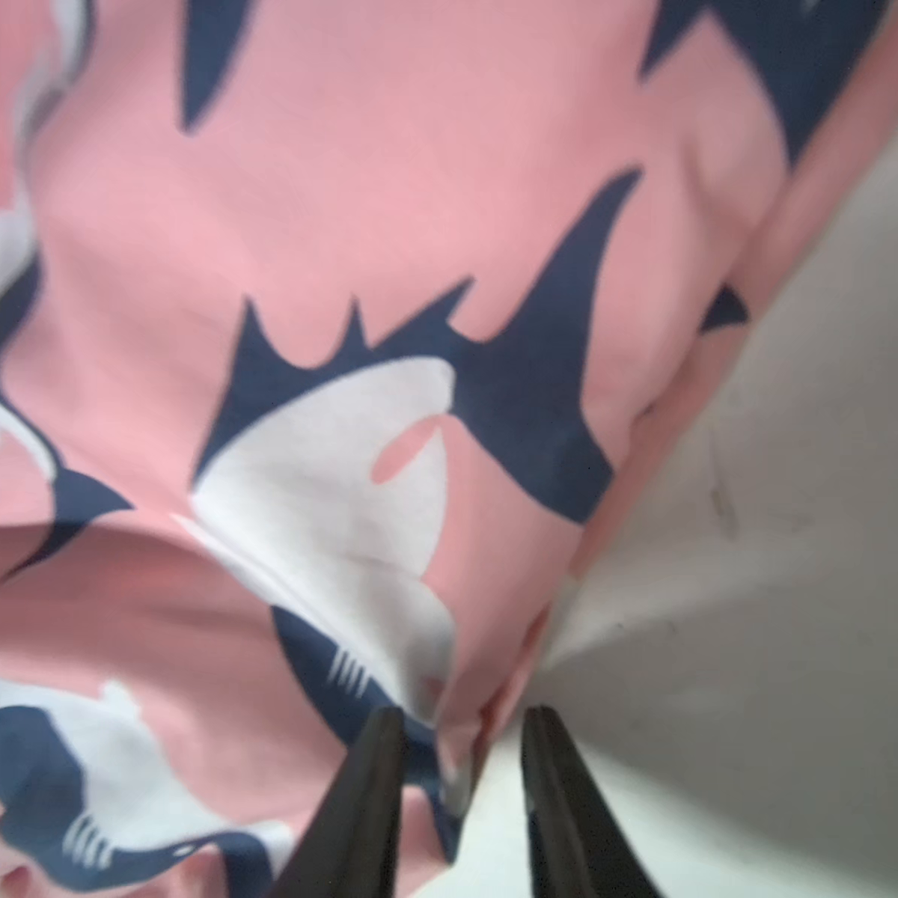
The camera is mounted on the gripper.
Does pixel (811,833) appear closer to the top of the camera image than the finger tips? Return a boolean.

False

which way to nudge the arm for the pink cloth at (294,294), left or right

left

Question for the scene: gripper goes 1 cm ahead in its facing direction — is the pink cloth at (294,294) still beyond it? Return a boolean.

True

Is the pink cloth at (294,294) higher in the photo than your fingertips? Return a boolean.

True

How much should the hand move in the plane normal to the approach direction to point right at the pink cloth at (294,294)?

3.0 cm left, then 7.0 cm up

